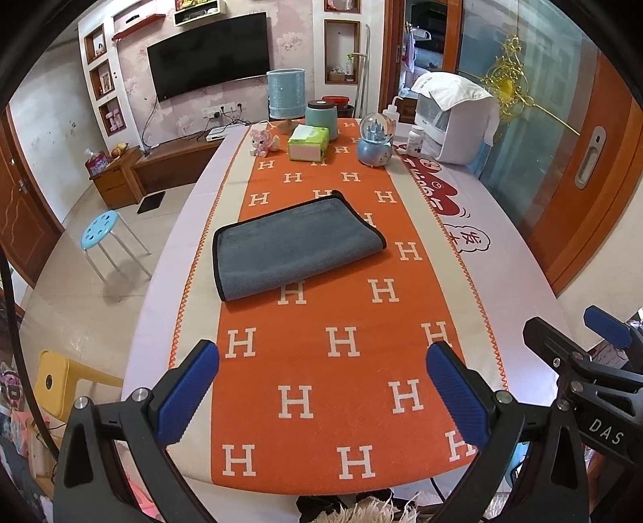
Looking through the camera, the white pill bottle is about 660 mm away.
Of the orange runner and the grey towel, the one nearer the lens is the orange runner.
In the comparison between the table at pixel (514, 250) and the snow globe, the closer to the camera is the table.
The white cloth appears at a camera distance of 473 mm.
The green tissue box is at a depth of 618 mm.
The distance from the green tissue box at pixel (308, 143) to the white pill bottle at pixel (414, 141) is 339 mm.
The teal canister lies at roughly 660 mm from the camera.
